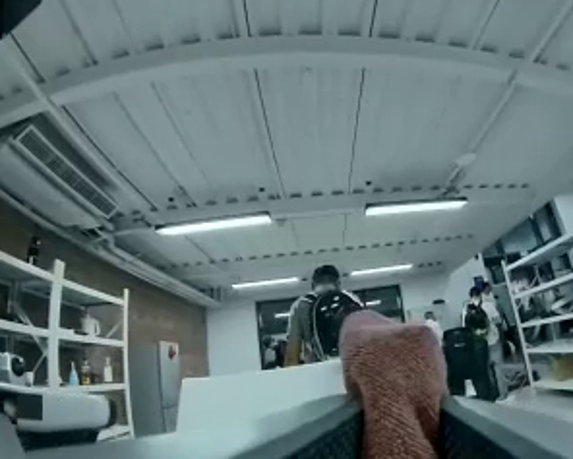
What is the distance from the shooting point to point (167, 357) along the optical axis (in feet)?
14.601

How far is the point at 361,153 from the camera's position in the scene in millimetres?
2755

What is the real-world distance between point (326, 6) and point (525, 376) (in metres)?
5.006

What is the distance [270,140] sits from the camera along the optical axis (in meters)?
2.609

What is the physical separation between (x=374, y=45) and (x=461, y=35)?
0.600 meters

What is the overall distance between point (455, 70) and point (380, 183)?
68.50 inches

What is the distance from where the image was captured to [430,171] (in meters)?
2.956

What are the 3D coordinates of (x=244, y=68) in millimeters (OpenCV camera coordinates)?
(-287, -929, 1705)

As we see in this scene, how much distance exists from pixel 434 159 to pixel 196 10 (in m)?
2.448

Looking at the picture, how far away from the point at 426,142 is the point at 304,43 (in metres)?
1.546

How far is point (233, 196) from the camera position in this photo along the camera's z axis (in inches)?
135.25

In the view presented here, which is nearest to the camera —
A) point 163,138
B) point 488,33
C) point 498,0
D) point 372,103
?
point 498,0

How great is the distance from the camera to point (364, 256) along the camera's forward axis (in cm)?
494.7

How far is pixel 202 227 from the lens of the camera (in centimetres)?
315.2

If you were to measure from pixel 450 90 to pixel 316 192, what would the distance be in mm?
1854

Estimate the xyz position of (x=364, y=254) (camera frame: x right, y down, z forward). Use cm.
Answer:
(133.3, 43.3, 496.5)

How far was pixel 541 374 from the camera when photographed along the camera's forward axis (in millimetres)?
2700

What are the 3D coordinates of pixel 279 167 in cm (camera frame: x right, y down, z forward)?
(-7.8, -60.8, 297.9)

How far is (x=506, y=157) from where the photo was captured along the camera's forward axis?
2599mm

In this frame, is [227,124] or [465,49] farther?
[227,124]

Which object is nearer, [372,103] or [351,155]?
[372,103]

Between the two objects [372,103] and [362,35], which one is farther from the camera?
[372,103]

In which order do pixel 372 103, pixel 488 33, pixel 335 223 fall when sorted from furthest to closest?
pixel 335 223
pixel 372 103
pixel 488 33
